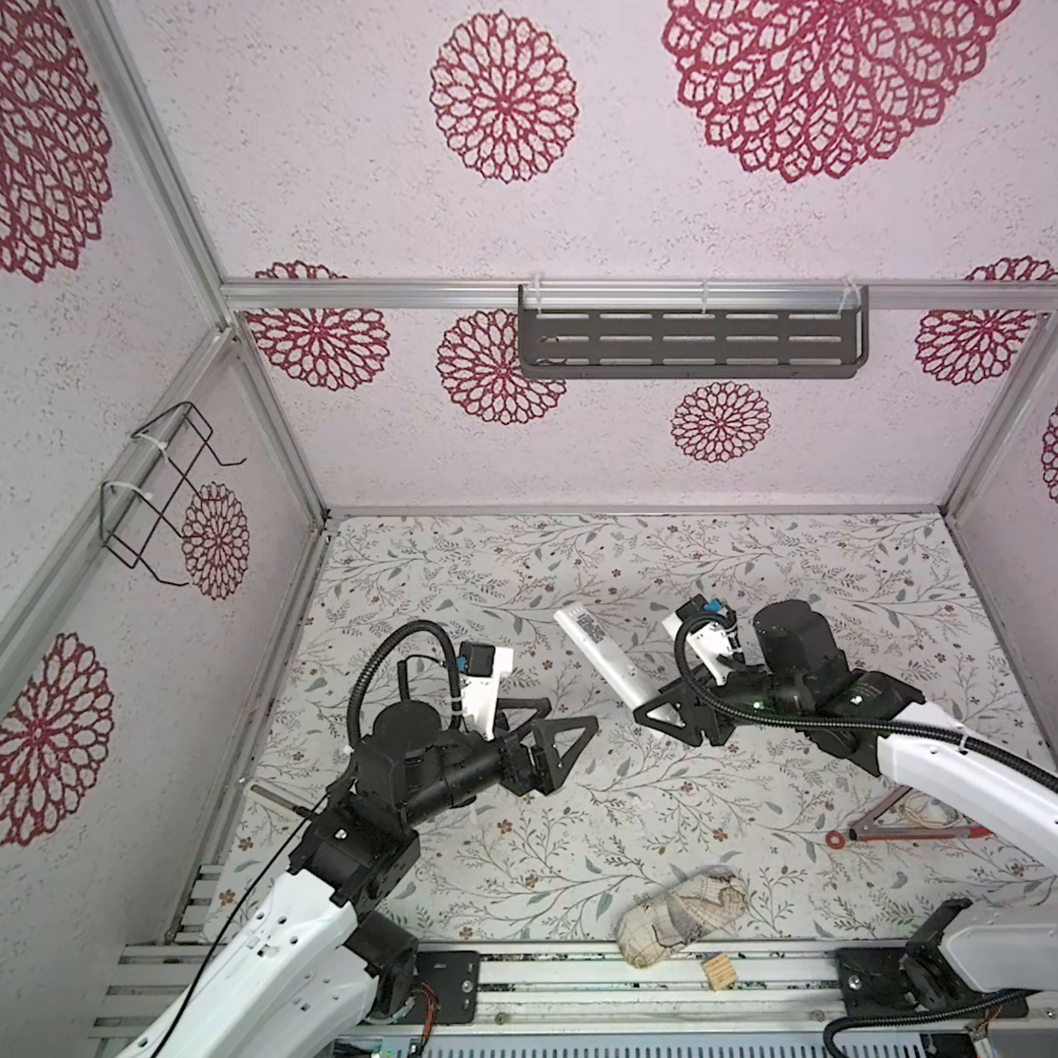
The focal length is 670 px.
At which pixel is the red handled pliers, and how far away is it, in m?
(866, 829), 0.855 m
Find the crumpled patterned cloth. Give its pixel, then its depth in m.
(698, 904), 0.778 m
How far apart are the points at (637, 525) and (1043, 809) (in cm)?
83.0
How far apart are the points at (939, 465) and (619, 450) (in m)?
0.58
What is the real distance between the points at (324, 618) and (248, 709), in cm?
17.4
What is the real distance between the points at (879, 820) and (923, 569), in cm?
47.4
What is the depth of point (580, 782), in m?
0.91
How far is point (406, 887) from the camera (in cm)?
82.4
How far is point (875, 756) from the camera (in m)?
0.57
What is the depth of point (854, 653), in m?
1.05
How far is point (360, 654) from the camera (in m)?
1.04
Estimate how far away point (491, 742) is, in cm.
64.6
